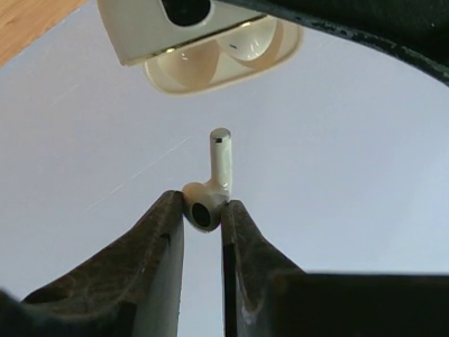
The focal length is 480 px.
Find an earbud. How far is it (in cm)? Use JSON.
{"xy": [244, 43], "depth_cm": 13.3}
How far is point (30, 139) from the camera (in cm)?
68.6
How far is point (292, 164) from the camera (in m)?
0.67
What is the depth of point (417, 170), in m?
0.66
